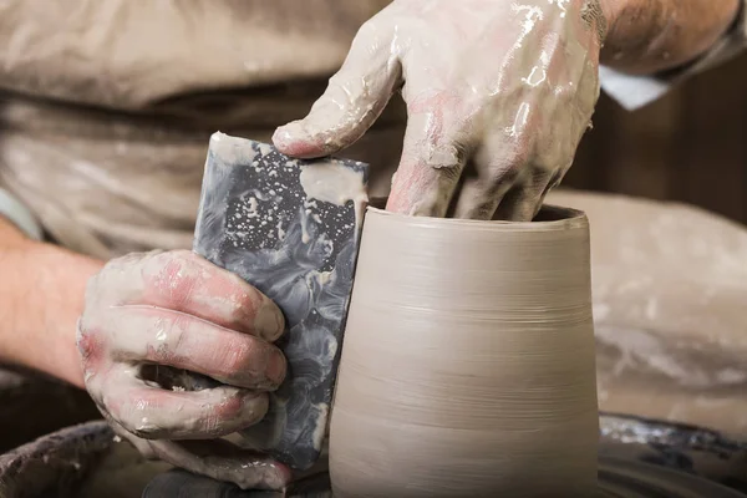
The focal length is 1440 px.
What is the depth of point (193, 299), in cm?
59.5
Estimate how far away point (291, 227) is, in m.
0.604
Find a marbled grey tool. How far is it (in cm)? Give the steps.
Location: (289, 270)
Edges: (269, 146), (311, 465)
Apparent span = √((311 − 269)² + (465 − 146)²) = 322 px
Physical span ≈ 13.5 cm
Distance = focal length × physical span / apparent span = 1440 × 13.5 / 322 = 60.4 cm
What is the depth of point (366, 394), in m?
0.568
